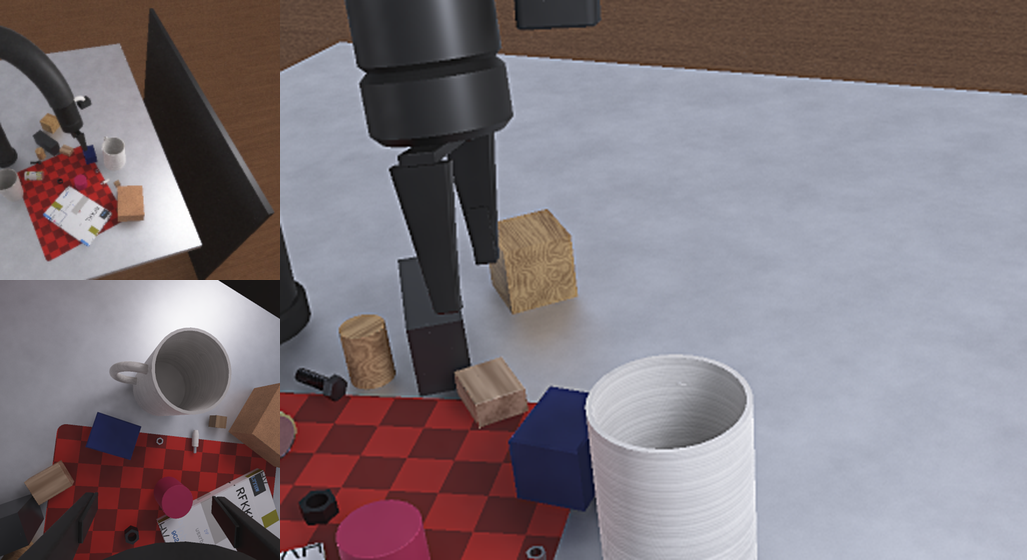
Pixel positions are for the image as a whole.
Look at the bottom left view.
**Does the direction the gripper faces take it within 4 centimetres of the cylinder seen at (173, 497)? (yes/no)**
no

**Relative to my gripper, is the mug on the left or the right?**
right

**What is the up/down distance the TCP must travel in the tool frame to align with the block seen at (113, 436)?**
3 centimetres up

**For the fingers to point straight at the nut seen at (161, 441), how much horizontal and vertical travel is needed?**
2 centimetres right, 1 centimetre up

**Tell me how much farther the gripper must advance to line up with the nut seen at (161, 441).**
15 centimetres

**Q: how far are the fingertips from the plug?**
17 centimetres

